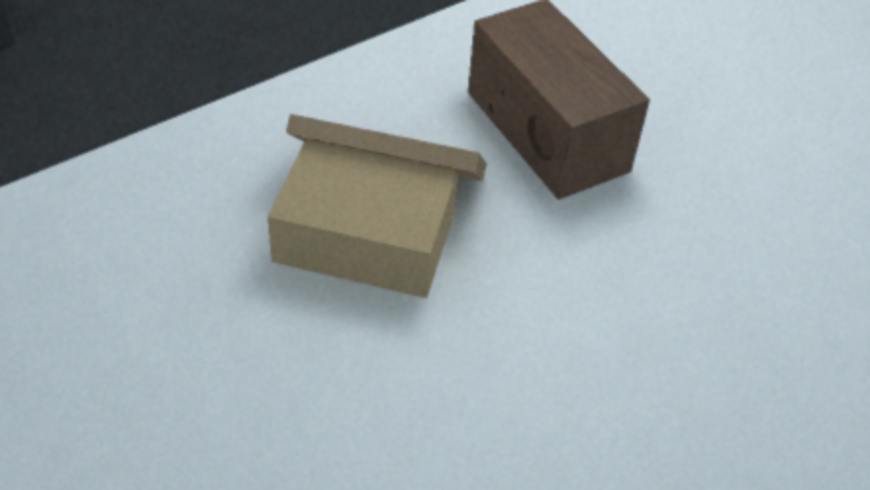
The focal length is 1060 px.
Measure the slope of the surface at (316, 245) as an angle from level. 90°.
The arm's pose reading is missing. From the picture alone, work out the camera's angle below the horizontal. 49°.
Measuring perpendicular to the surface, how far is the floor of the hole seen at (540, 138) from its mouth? 0.7 cm.
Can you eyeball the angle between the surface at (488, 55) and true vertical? 1°.
